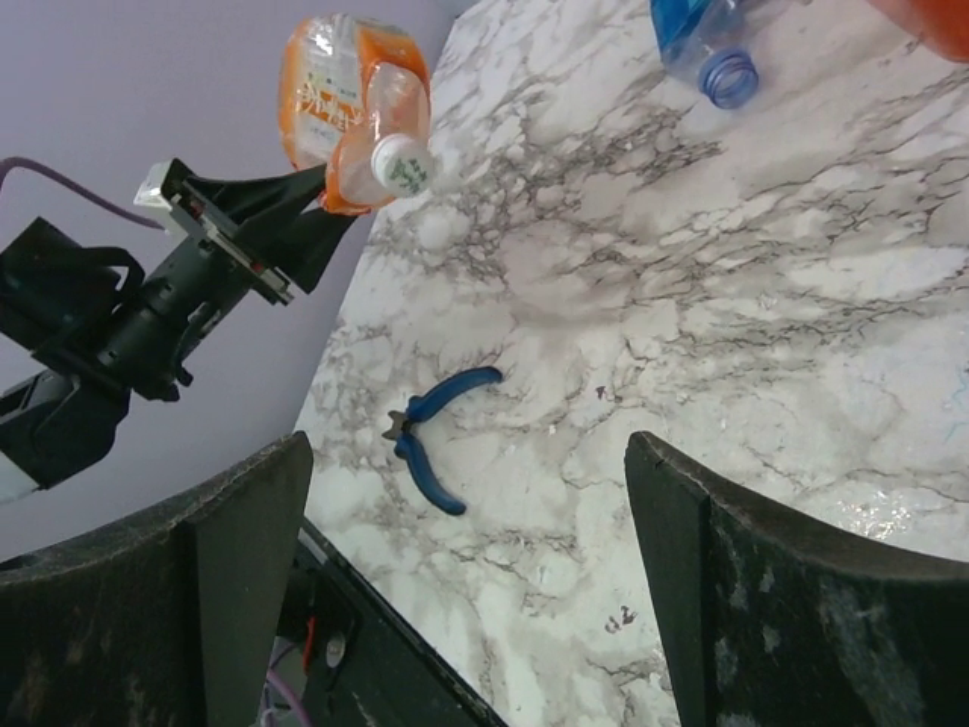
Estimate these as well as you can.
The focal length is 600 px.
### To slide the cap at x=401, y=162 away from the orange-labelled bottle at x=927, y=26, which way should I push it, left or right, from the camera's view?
Left.

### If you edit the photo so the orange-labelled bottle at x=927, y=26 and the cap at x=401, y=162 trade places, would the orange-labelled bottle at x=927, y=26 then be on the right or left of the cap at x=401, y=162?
Left.

